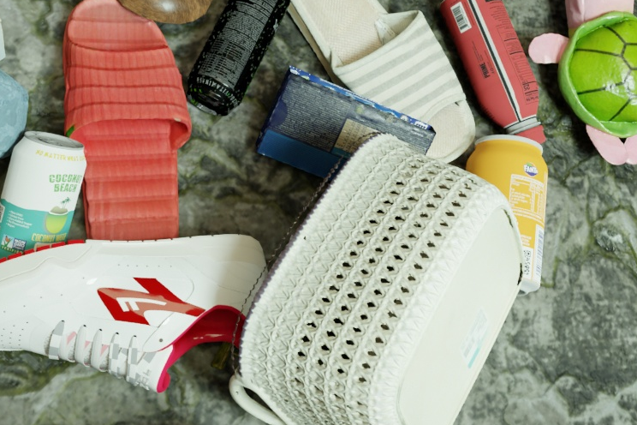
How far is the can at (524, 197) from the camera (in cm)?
75.6
